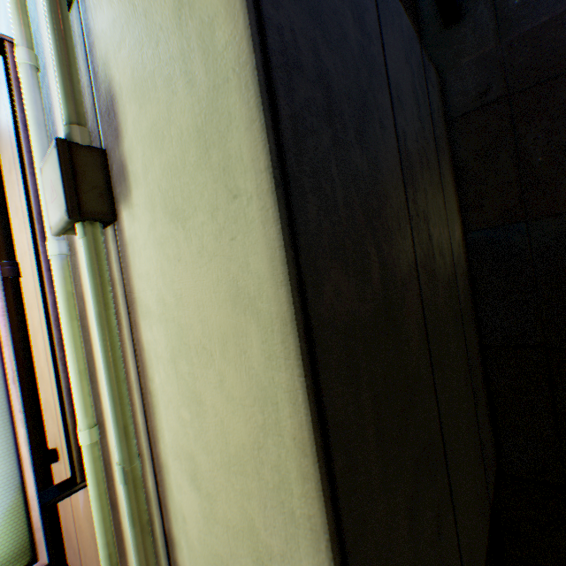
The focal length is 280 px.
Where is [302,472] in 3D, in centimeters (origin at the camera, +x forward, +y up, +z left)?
(66, -44, -5)

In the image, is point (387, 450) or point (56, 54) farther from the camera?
point (56, 54)

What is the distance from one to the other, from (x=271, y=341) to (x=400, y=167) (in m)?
1.11

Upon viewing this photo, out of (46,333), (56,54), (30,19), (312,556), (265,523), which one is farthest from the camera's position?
(46,333)

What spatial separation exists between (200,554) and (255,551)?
375 millimetres

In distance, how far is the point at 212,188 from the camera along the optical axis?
755mm

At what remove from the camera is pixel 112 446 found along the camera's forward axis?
5.04 feet

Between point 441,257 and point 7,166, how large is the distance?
3785mm

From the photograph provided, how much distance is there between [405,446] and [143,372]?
41.2 inches

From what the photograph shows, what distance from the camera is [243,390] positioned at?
764 millimetres

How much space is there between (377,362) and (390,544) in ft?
1.72

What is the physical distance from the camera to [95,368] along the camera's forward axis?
5.17 ft

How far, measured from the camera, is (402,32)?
168cm

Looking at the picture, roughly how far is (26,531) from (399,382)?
2.14 meters

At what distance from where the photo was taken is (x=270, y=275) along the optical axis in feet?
2.15

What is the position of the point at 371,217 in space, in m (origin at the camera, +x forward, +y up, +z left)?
(1.01, 0.23, -0.32)

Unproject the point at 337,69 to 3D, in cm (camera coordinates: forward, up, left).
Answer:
(93, 70, -18)

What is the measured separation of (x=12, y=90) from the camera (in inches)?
74.6

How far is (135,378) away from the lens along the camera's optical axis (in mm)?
1230

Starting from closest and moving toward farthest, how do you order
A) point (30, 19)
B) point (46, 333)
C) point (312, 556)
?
point (312, 556), point (30, 19), point (46, 333)

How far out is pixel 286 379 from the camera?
0.66 meters

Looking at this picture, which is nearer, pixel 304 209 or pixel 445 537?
pixel 304 209

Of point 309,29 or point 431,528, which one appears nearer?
point 309,29
